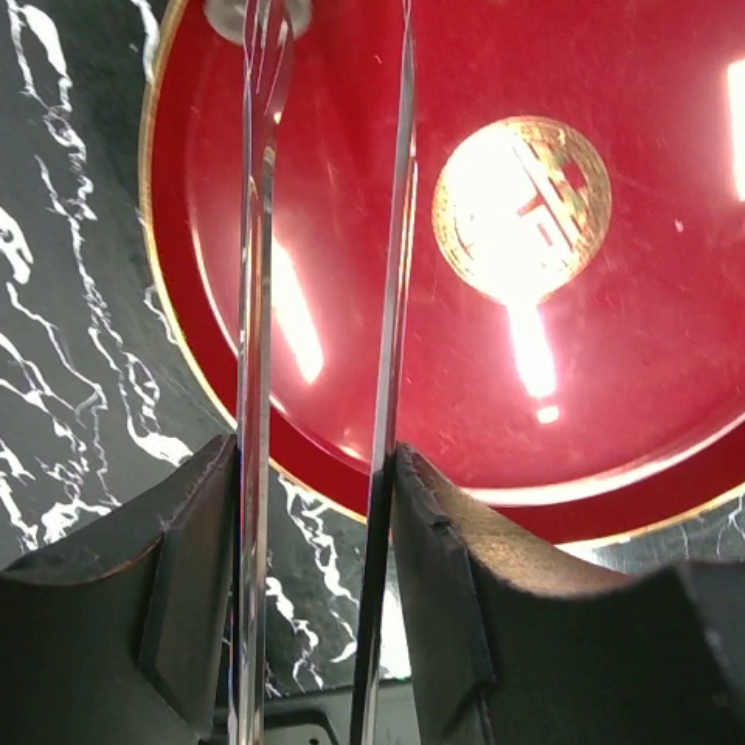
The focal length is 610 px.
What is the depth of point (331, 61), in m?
0.23
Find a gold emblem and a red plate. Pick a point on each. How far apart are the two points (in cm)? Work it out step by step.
Gold emblem: pixel (523, 190), depth: about 24.3 cm
Red plate: pixel (612, 368), depth: about 26.6 cm
Offset in the image plane: about 8.5 cm
Depth offset = 26.6 - 24.3 = 2.3 cm
Distance = sqrt(offset in the image plane^2 + depth offset^2) = sqrt(8.5^2 + 2.3^2) = 8.8 cm
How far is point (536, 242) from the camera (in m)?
0.25
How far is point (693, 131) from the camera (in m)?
0.23
